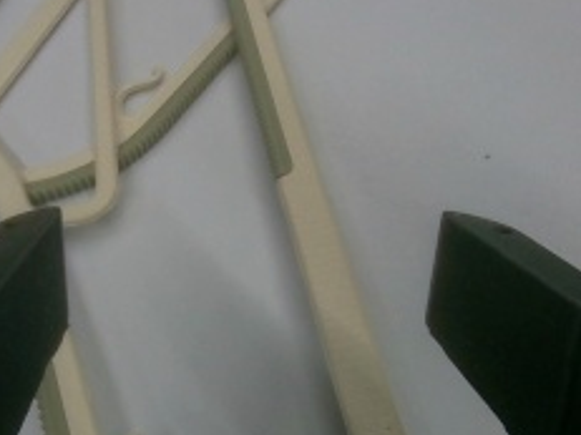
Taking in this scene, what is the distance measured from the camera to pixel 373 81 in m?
0.194

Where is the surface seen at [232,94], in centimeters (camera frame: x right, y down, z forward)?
(-2.0, -4.2, 18.7)

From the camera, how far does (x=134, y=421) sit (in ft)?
0.439

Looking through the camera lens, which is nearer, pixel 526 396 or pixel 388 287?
pixel 526 396

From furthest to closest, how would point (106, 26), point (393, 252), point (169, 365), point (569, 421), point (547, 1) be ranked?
1. point (547, 1)
2. point (106, 26)
3. point (393, 252)
4. point (169, 365)
5. point (569, 421)

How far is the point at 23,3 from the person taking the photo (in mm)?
200

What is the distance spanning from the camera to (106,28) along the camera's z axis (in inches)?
7.69

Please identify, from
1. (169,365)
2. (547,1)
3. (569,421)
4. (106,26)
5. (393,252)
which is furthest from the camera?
(547,1)

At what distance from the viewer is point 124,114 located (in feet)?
0.583

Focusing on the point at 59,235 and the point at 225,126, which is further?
the point at 225,126

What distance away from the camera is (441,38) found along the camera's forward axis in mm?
207

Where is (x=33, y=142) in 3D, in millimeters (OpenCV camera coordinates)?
(-85, -25, 170)

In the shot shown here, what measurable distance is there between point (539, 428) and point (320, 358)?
7.2 cm

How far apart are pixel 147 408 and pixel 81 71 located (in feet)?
0.392

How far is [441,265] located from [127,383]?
0.278 ft

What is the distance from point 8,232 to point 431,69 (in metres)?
0.159

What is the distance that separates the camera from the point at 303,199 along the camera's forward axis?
16.3 cm

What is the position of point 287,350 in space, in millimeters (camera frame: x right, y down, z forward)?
(-1, 35, 147)

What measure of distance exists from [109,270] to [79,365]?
0.028m

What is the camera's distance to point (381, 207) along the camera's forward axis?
0.171 m

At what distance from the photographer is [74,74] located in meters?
0.185
